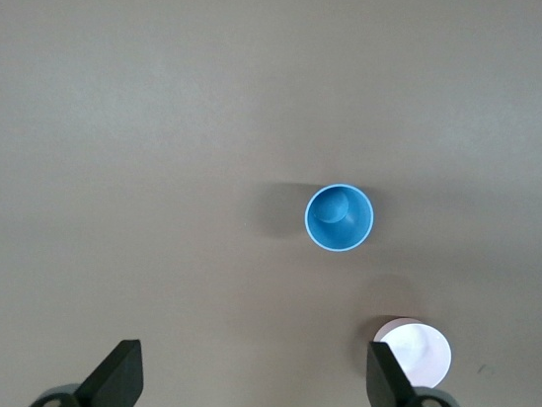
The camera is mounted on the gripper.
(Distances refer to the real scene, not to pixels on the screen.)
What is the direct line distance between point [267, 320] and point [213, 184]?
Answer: Approx. 230 millimeters
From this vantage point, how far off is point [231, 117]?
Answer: Approx. 555 millimeters
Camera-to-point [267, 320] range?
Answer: Approx. 601 millimeters
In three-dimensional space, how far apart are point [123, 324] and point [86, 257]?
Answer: Approx. 122 millimeters
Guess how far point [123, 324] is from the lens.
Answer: Approx. 605 millimeters
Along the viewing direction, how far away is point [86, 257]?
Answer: Approx. 590 millimeters
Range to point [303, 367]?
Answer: Approx. 612 millimeters
